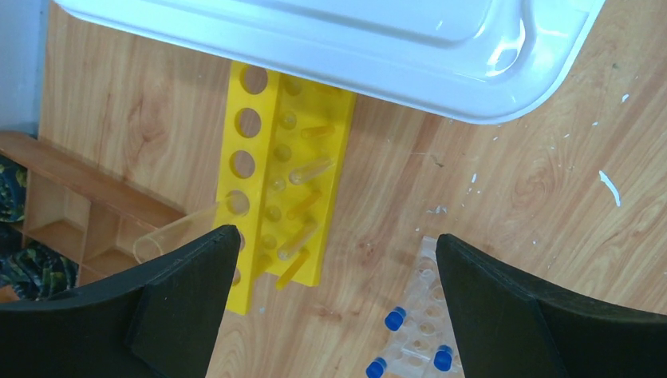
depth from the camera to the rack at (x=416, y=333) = 13.6 inches.
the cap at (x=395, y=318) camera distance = 10.4 inches.
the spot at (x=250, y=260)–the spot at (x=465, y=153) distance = 8.1 inches.
